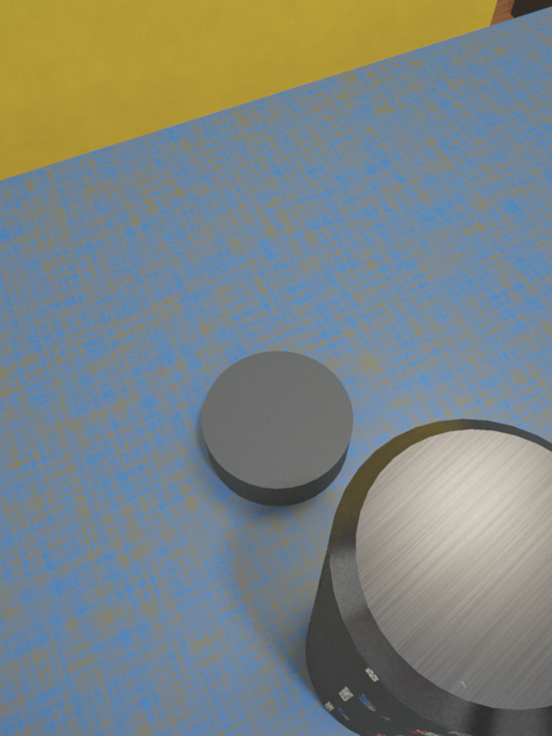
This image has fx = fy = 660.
<question>How much larger is the depth of the spot at column 278, row 71 than that of the spot at column 526, row 481?
Options: 16.9cm | 36.4cm</question>
<answer>36.4cm</answer>
<question>Can you tell how far the can at column 440, row 587 is from the camera?
Options: 6.0cm | 3.3cm | 10.6cm</question>
<answer>10.6cm</answer>
<question>Camera-to-cap at column 277, row 428 range?
Options: 24.4cm | 79.7cm | 13.5cm | 44.1cm</question>
<answer>24.4cm</answer>
<question>I want to know how far the can at column 440, row 587 is from the spot at column 278, row 71.
Options: 44.9cm | 27.1cm | 74.2cm</question>
<answer>44.9cm</answer>
<question>Is the spot at column 74, row 441 or is the spot at column 320, row 614 the farther one from the camera?
Options: the spot at column 320, row 614 | the spot at column 74, row 441</question>
<answer>the spot at column 74, row 441</answer>
<question>What is the distance between the camera and the spot at column 56, row 142?
Options: 72.1cm | 27.7cm | 44.7cm | 116.3cm</question>
<answer>44.7cm</answer>
